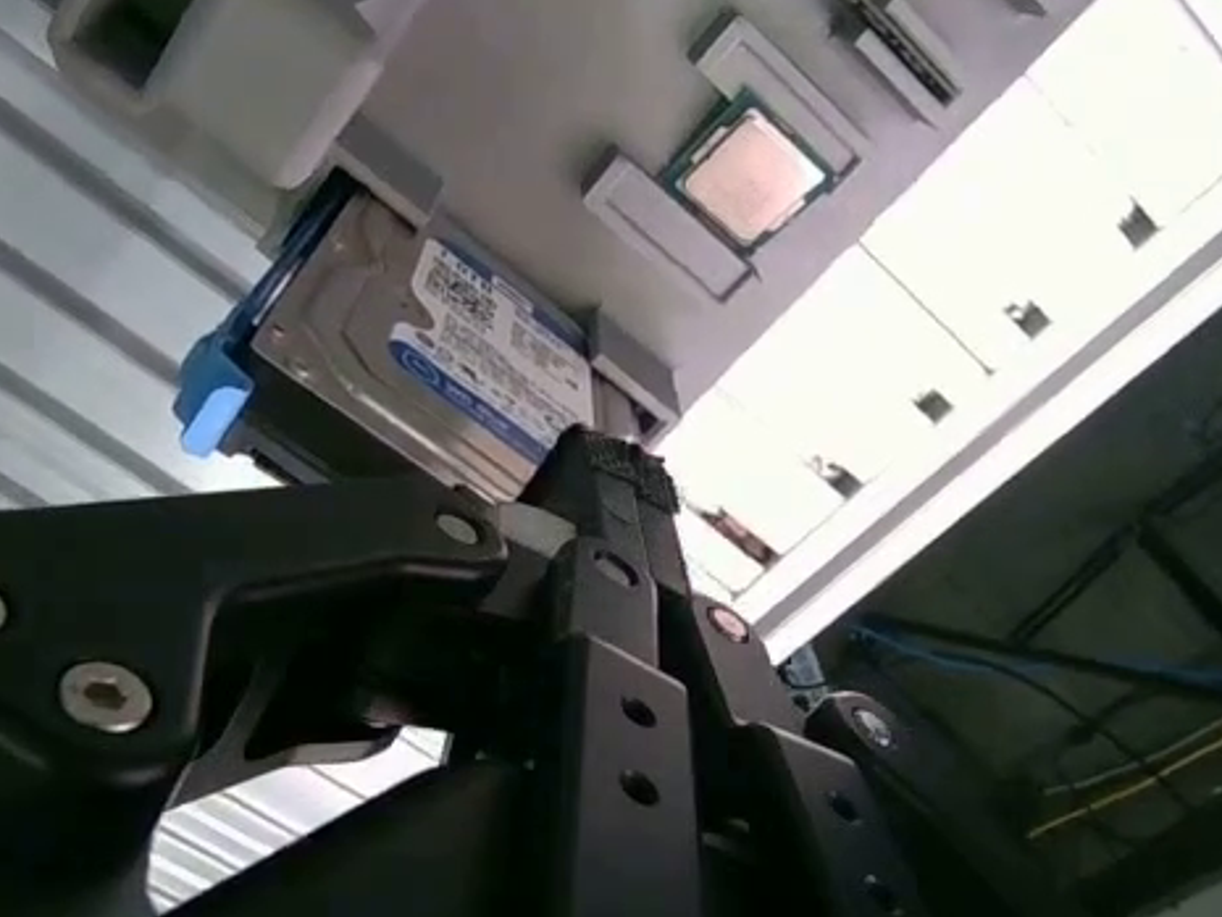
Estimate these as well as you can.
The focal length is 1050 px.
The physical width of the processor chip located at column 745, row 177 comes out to 1.3 inches.
